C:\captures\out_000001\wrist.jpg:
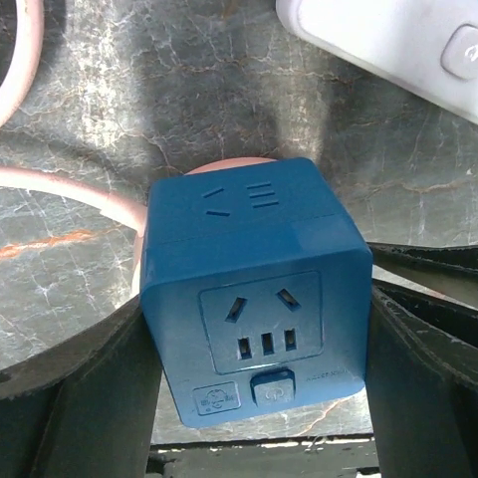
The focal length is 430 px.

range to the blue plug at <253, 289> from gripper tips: 0.040 meters.
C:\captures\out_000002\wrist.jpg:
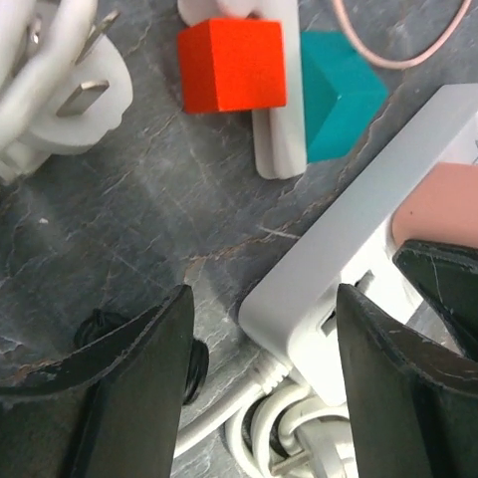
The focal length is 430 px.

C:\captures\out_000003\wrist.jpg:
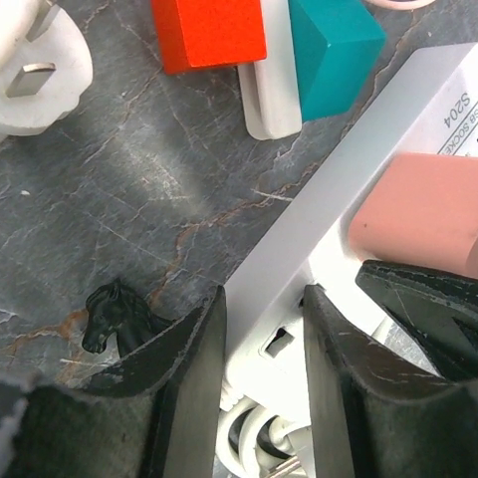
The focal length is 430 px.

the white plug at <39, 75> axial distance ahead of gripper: 0.010 meters.
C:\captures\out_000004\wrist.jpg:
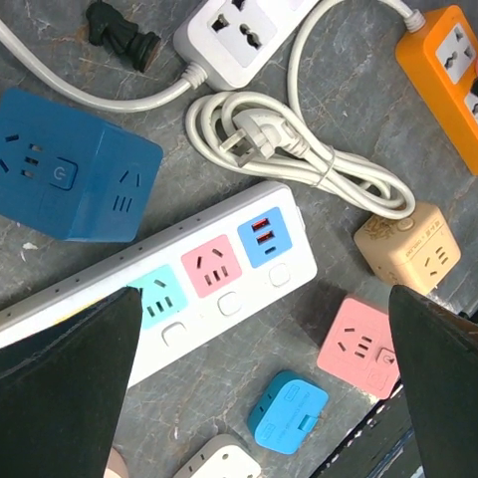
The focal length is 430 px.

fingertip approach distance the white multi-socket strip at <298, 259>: 0.109 meters.
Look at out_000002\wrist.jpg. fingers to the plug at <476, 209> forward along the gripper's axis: 0.017 meters.
